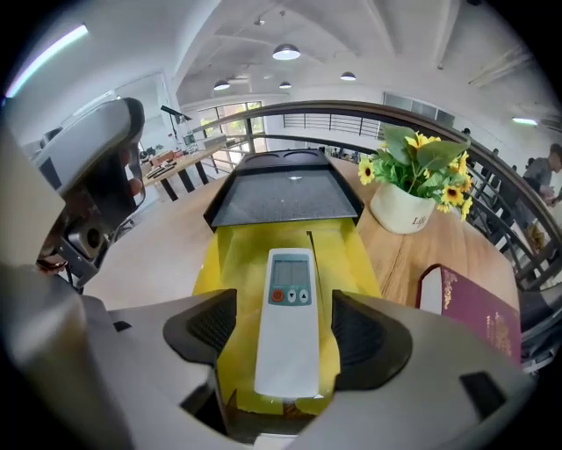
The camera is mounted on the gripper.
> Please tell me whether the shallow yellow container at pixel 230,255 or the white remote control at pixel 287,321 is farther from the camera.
the shallow yellow container
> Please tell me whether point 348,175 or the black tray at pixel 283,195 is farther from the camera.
point 348,175
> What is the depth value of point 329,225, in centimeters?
22.0 centimeters
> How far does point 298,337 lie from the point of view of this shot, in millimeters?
107 millimeters
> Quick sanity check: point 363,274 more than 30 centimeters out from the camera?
no
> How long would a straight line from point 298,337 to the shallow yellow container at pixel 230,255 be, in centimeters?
15.3 centimeters
